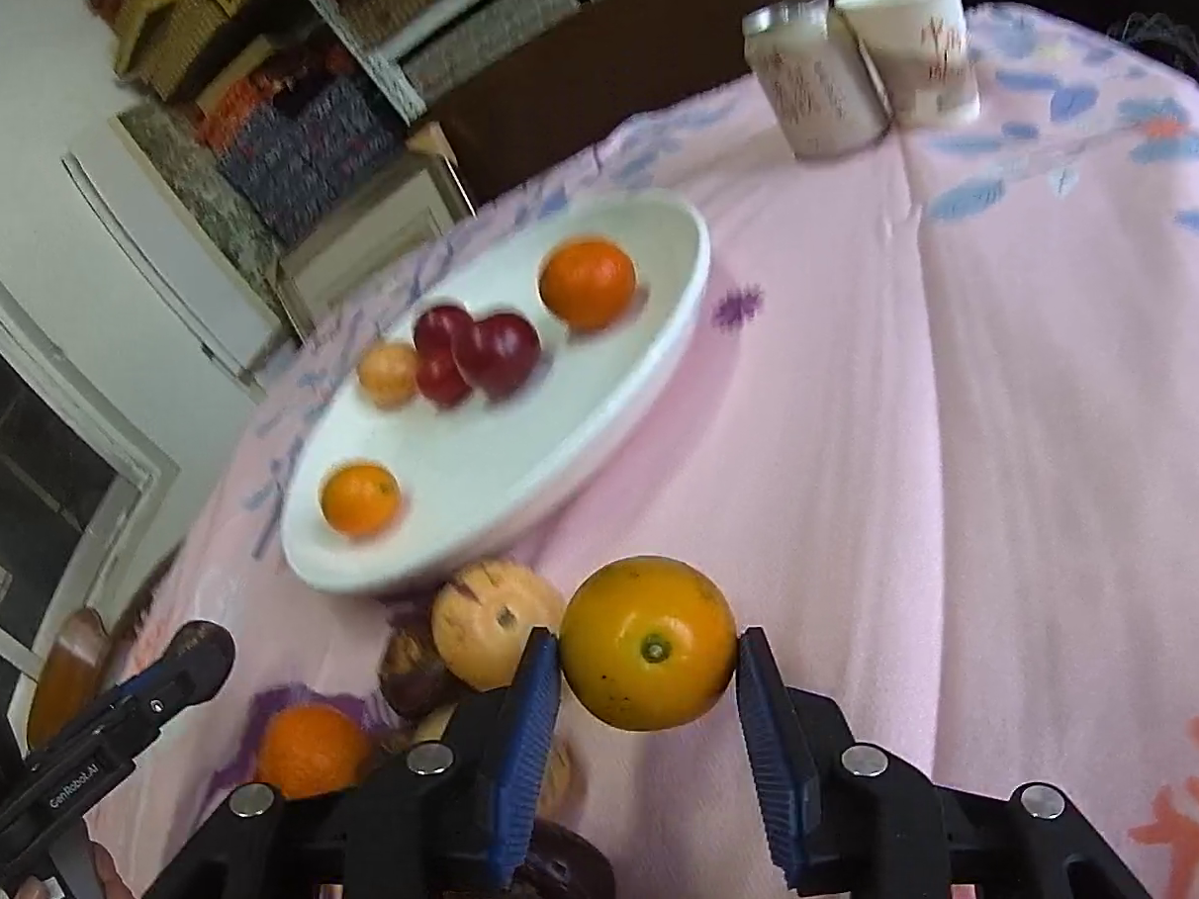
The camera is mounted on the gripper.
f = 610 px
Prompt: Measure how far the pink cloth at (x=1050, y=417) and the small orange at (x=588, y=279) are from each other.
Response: approx 19.7 cm

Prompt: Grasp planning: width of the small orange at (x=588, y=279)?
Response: About 4.3 cm, judging by the image.

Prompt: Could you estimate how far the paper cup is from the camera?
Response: I'd estimate 21.3 cm.

